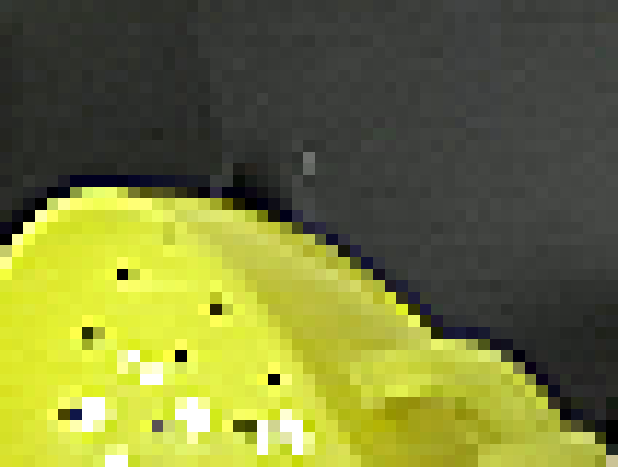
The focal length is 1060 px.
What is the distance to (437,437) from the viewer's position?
0.494ft

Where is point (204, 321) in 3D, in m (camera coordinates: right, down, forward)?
(-0.019, 0.016, 0.196)

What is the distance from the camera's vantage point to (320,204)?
0.49 meters

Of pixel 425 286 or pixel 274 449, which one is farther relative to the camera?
pixel 425 286

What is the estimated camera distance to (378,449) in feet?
0.47

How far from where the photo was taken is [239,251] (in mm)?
169

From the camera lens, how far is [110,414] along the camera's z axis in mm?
210

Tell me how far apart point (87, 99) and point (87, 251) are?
0.44 m

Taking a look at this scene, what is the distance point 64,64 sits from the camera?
63.5 cm

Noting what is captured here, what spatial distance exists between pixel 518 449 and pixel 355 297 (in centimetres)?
4.2

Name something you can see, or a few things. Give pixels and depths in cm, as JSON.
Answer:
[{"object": "yellow-green perforated plastic bowl", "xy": [180, 461], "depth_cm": 20.3}]

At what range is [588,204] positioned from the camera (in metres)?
0.44

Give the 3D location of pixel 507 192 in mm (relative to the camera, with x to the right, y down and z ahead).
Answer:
(86, -18, 456)

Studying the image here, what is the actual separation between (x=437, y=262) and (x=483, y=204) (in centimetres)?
3.3

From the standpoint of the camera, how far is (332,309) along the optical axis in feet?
0.55

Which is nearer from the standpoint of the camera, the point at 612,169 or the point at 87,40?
the point at 612,169

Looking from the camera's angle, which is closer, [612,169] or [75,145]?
[612,169]

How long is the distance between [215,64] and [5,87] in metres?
0.19
